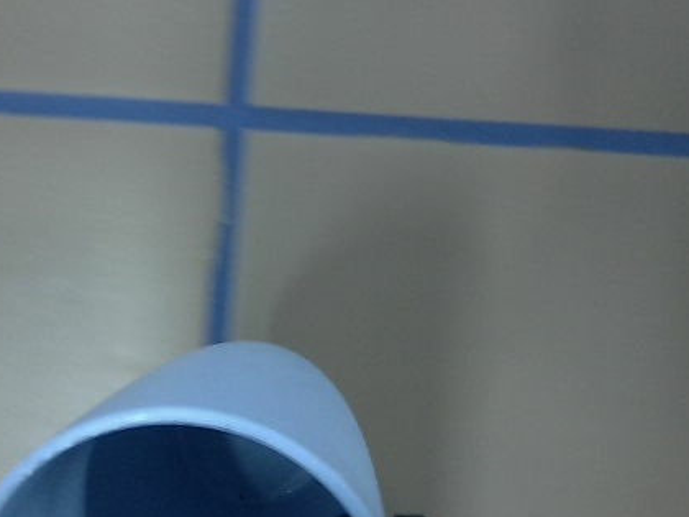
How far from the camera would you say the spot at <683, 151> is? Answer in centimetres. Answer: Close to 31.8 centimetres.
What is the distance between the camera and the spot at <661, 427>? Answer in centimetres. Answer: Roughly 32.1 centimetres from the viewpoint.
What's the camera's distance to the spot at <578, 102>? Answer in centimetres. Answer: The spot at <578, 102> sits about 31.5 centimetres away.
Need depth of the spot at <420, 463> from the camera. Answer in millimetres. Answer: It's roughly 317 millimetres from the lens.
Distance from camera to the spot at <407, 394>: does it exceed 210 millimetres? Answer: yes
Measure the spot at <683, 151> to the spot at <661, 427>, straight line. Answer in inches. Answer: Approximately 4.5 inches.
